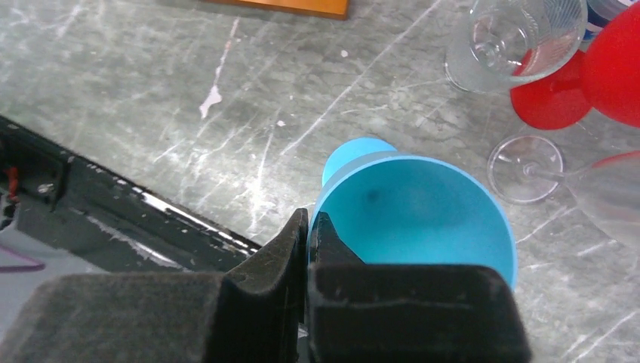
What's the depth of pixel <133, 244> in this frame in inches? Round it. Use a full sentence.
In camera coordinates, pixel <133, 244> has a depth of 15 inches.

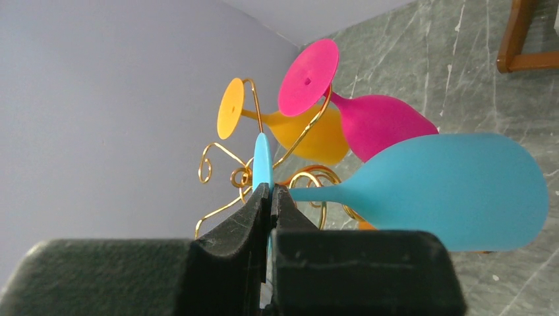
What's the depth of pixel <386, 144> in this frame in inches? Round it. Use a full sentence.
In camera coordinates, pixel <386, 144> has a depth of 11 inches.

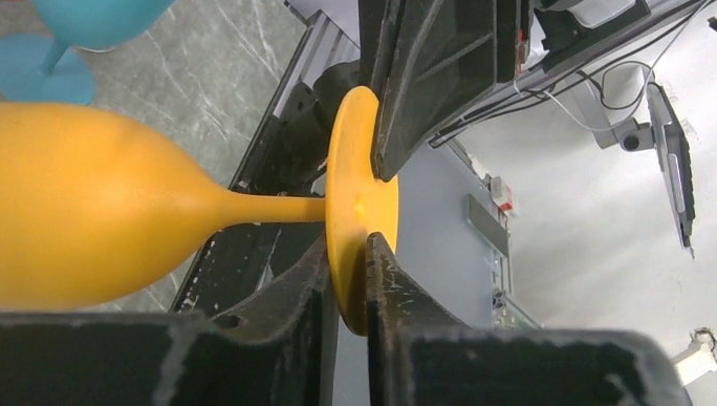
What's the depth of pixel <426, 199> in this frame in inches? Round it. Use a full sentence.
In camera coordinates, pixel <426, 199> has a depth of 29 inches.

